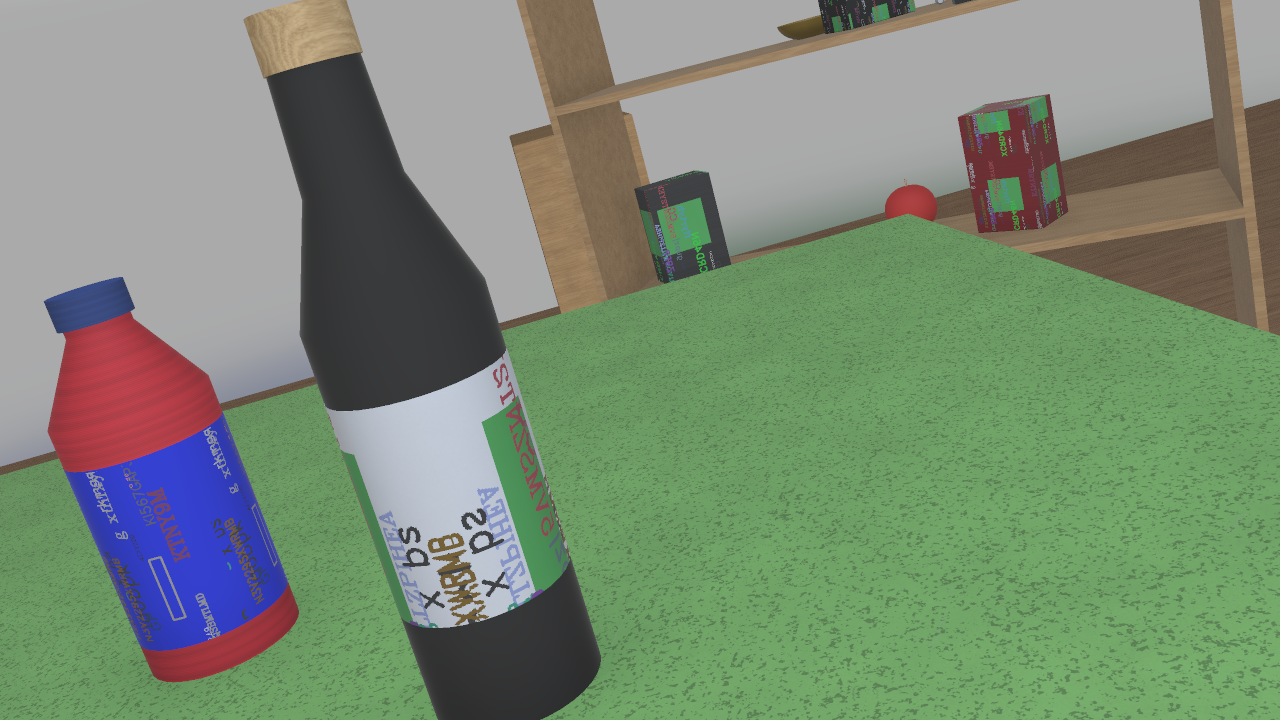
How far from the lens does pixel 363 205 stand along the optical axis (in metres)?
0.331

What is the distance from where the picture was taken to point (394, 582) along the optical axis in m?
0.362

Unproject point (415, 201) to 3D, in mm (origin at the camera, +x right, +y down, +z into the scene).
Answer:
(-68, -48, 342)

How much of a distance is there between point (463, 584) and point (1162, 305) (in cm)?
40.9

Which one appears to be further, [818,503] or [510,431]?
[818,503]

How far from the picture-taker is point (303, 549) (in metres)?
0.570

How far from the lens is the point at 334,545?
564 millimetres

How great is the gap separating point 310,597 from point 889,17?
115.9cm

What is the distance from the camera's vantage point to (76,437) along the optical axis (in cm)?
43.3

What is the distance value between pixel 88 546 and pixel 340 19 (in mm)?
465

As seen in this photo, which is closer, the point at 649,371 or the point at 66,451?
the point at 66,451

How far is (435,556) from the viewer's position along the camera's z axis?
348 mm

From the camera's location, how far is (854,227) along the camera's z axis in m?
4.568

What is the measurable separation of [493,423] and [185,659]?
0.204 m

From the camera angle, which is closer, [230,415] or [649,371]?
[649,371]

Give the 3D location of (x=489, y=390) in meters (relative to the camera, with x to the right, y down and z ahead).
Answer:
(-0.046, 0.009, 0.347)

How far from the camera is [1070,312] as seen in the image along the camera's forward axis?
608mm
